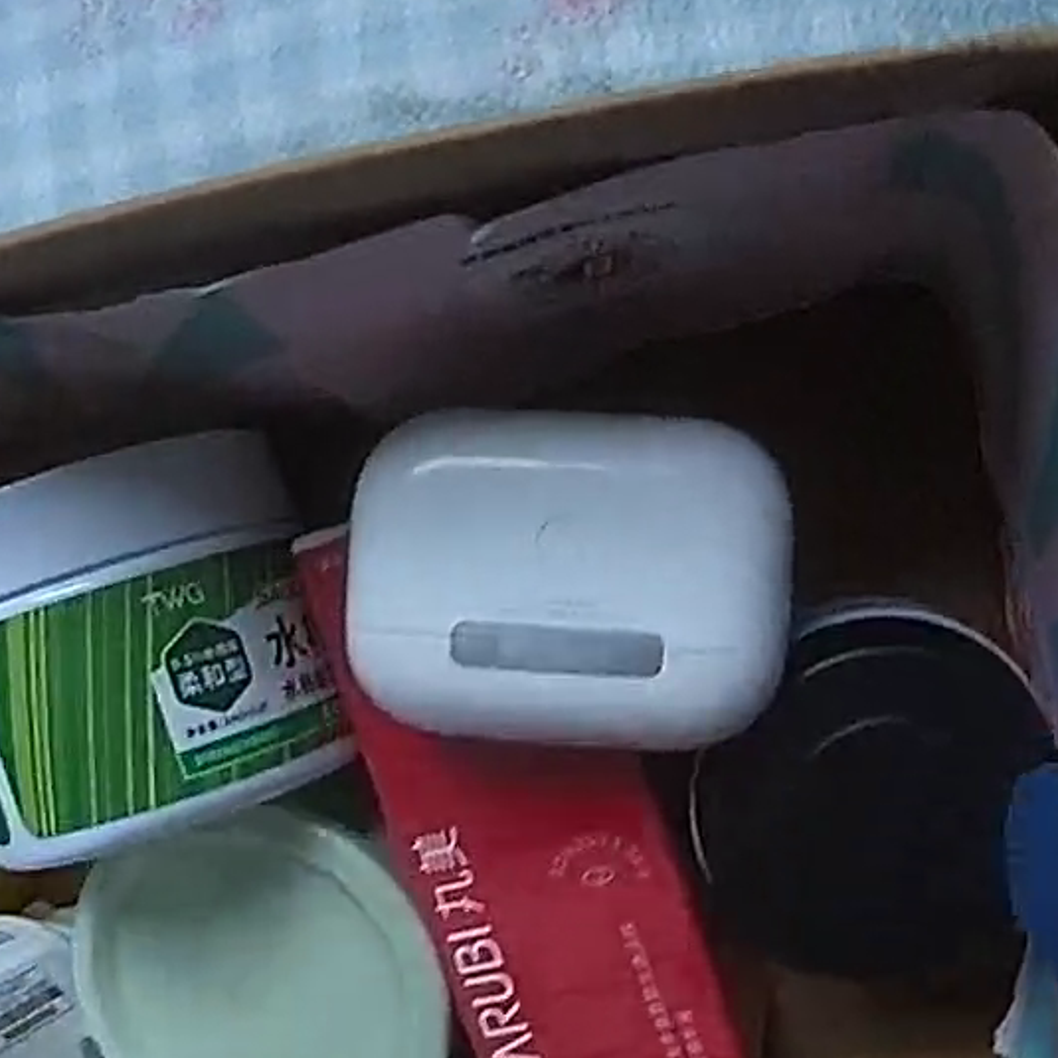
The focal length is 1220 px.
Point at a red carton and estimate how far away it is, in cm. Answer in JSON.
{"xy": [582, 924], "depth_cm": 16.8}
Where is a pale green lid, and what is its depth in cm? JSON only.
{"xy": [269, 993], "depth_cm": 18.2}
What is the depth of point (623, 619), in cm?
14.8
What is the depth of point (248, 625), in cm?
18.1
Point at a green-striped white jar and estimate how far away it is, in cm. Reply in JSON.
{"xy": [129, 645], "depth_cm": 17.1}
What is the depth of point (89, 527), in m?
0.175
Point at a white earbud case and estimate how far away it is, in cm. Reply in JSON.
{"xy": [566, 580], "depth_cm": 14.9}
